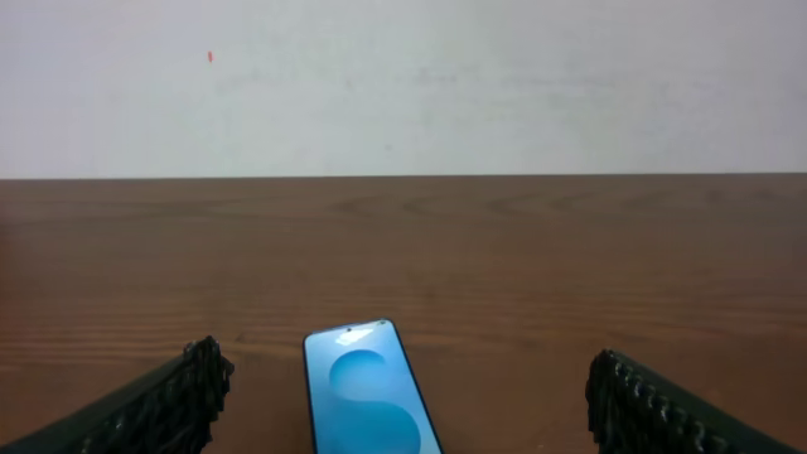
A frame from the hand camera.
[request] Give the straight-line distance between the phone and the tool tip. Answer in millimetres. No need to be exact.
[reply] 199
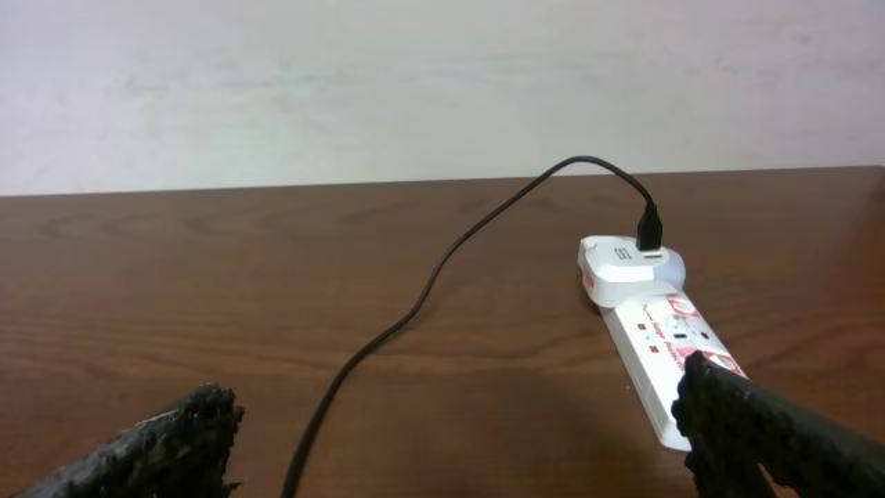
[request] Give the straight-line distance between the white adapter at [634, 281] and the tool tip. Answer in millimetres. No need to be exact.
[reply] 266
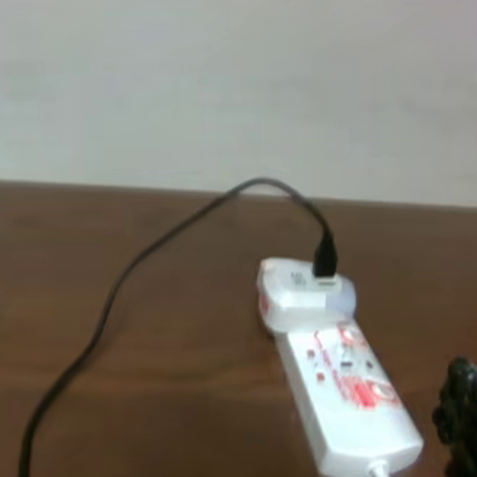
[request] Give the straight-line distance between the white adapter and the tool tip. Answer in millimetres. No need to be exact.
[reply] 220
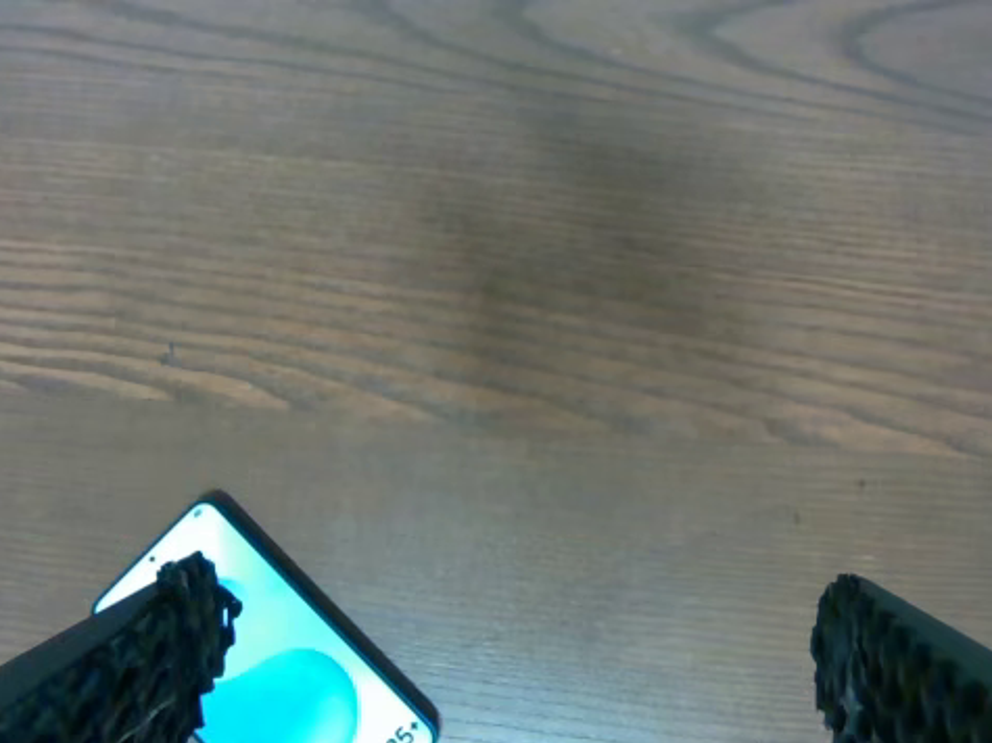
[request] Give the straight-line distance between the phone and the tool tip. Answer in millimetres. No need to be exact.
[reply] 248
